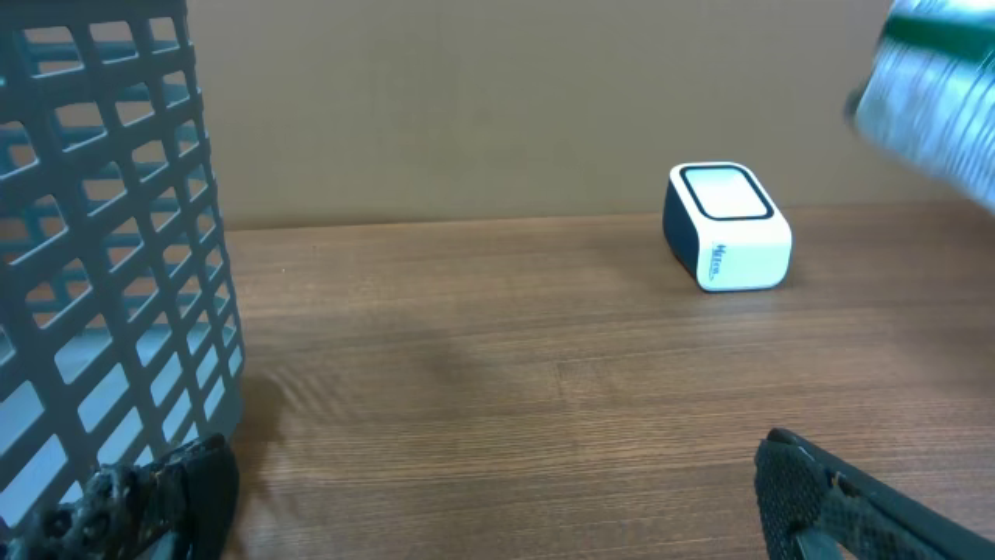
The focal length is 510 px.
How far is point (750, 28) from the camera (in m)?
0.544
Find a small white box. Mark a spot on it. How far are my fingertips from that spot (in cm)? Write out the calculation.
Where the fingertips would meet: pixel (496, 460), depth ~ 9.5 cm
Small white box: pixel (726, 232), depth ~ 44.9 cm
Forward = object depth - fingertip depth = 44.9 - 9.5 = 35.4 cm
Right of the fingertips ~ 20.2 cm
Down from the fingertips ~ -7.7 cm
Distance = sqrt(forward**2 + right**2 + down**2) = sqrt(35.4**2 + 20.2**2 + (-7.7)**2) = 41.5 cm
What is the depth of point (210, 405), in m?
0.286
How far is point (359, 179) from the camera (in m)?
0.601
